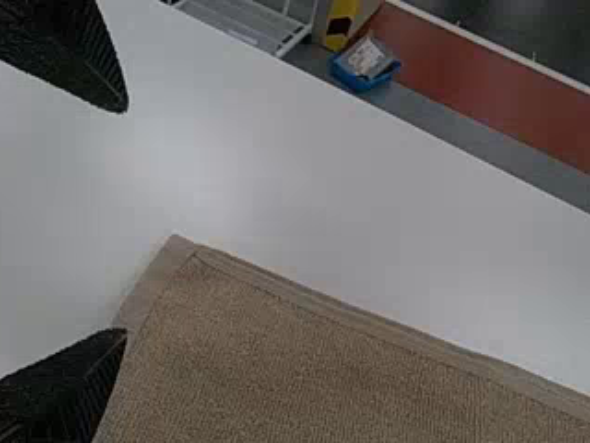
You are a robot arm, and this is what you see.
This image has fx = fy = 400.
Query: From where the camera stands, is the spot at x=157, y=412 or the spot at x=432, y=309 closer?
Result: spot at x=157, y=412
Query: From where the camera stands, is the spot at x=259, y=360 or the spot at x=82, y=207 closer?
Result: spot at x=259, y=360
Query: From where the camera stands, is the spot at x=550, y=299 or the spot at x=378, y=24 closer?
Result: spot at x=550, y=299
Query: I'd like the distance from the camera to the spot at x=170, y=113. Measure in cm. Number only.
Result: 32.3
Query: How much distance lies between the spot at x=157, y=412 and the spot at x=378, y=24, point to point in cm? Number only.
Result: 254.8
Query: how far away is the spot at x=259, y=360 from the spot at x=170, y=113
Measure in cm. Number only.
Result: 21.1
